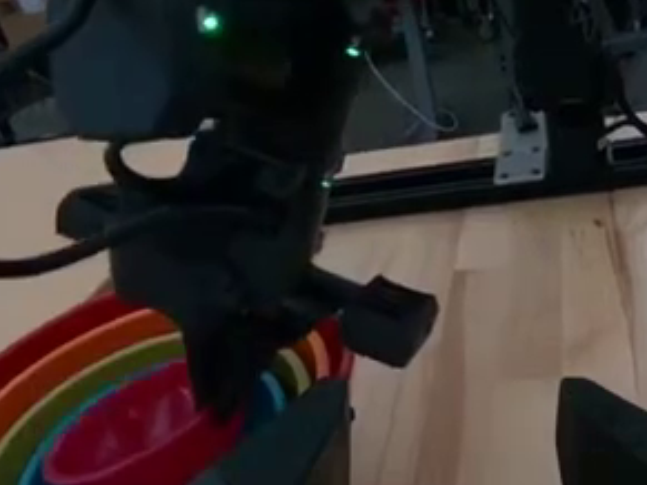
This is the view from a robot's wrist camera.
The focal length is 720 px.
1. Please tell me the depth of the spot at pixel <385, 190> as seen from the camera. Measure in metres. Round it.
0.78m
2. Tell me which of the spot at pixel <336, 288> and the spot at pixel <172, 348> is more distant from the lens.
The spot at pixel <172, 348>
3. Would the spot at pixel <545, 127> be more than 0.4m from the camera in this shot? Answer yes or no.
Yes
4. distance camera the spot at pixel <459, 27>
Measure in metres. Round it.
3.71m
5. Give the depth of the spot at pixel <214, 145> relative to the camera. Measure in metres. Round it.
0.30m
